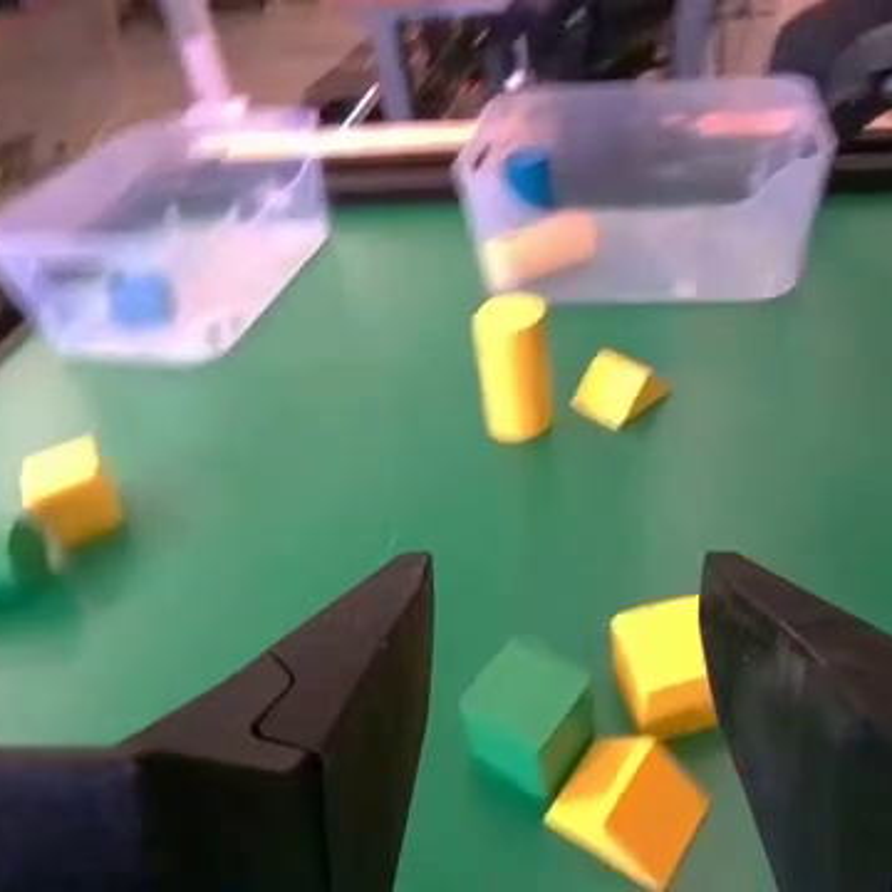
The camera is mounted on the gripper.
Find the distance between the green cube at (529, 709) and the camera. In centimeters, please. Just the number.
23.6
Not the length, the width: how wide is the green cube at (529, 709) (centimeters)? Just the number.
3.9
